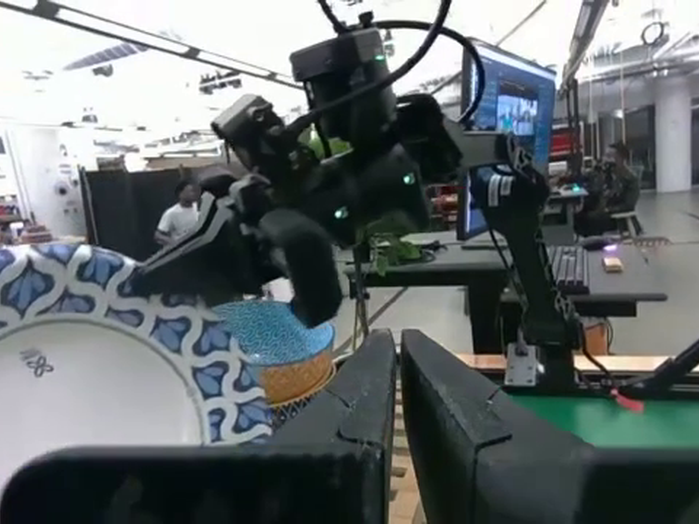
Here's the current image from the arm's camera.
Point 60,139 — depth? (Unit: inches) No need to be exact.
188 inches
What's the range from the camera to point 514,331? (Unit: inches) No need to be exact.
47 inches
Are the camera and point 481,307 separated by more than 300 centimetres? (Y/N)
N
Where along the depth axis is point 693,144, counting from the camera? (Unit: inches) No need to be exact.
181 inches
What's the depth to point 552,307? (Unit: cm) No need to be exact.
69 centimetres
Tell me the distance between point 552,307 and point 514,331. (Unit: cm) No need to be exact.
52 centimetres
